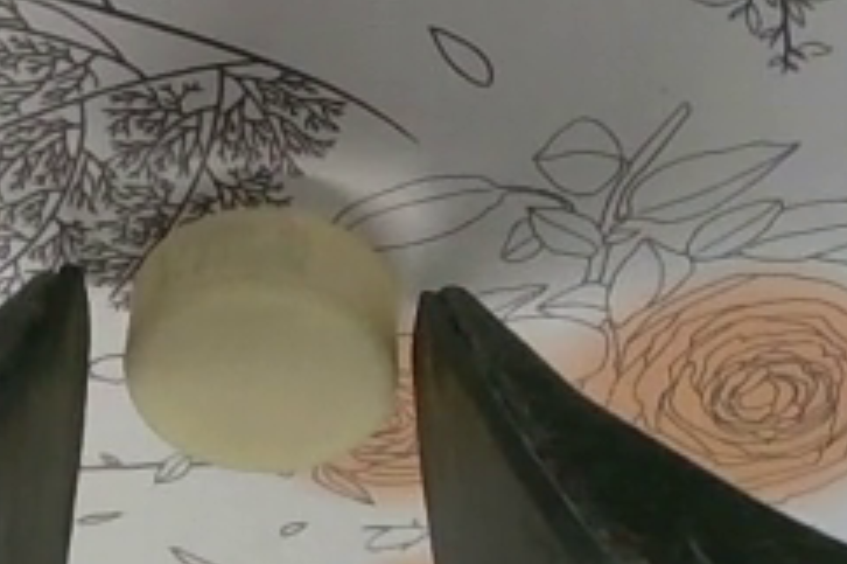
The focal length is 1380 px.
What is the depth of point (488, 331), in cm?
12.4
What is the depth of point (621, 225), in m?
0.15
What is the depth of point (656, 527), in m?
0.08
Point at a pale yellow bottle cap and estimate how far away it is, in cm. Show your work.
Location: (260, 359)
Opposite edges: (131, 339), (393, 339)
Size in the image = 393 - 131 = 262 px
True size ≈ 2.7 cm
Distance = focal length × true size / size in the image = 1380 × 2.7 / 262 = 14.2 cm
